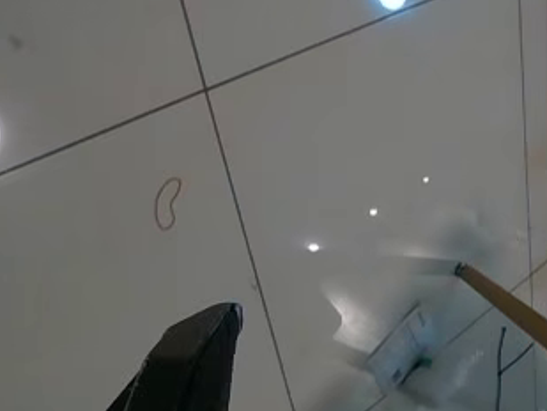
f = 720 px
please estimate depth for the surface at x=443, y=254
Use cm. I'd say 111.4 cm.
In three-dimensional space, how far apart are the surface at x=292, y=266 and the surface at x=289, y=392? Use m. Close to 0.174 m.
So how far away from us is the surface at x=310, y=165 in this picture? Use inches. Approximately 34.8 in.
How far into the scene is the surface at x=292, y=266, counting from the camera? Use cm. Maybe 89.6 cm.
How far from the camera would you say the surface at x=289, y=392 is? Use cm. The surface at x=289, y=392 sits about 93.8 cm away.
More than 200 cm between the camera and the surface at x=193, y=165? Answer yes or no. no
